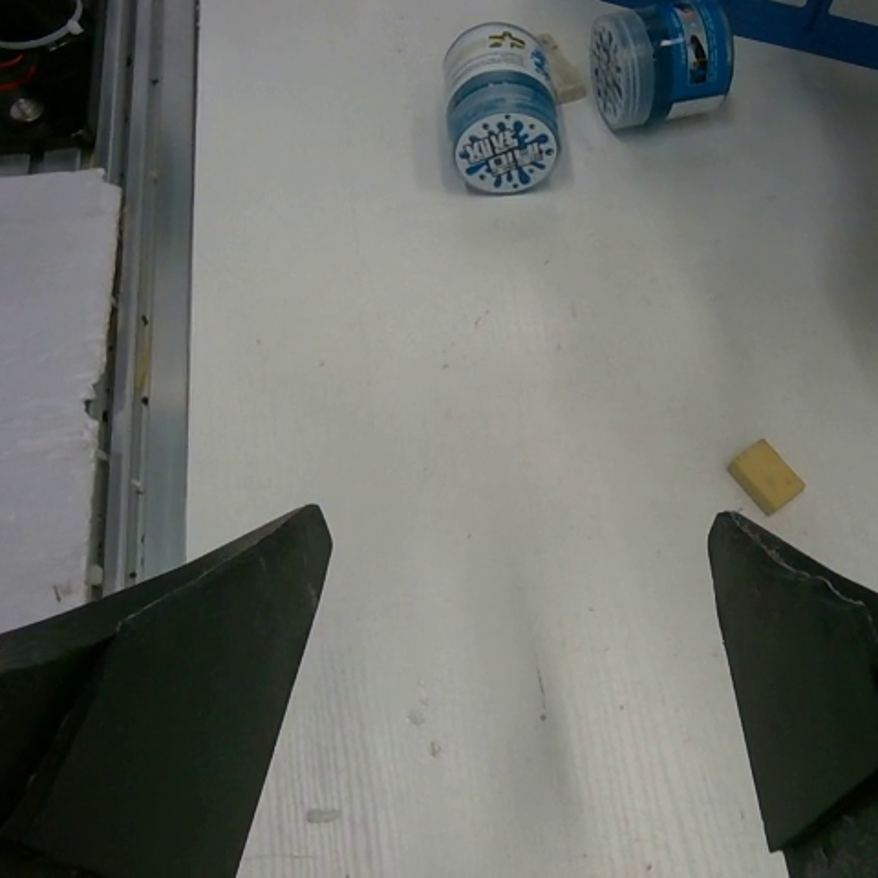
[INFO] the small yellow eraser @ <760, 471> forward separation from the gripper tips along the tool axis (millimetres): 135
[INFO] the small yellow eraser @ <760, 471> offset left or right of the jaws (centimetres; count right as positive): 11
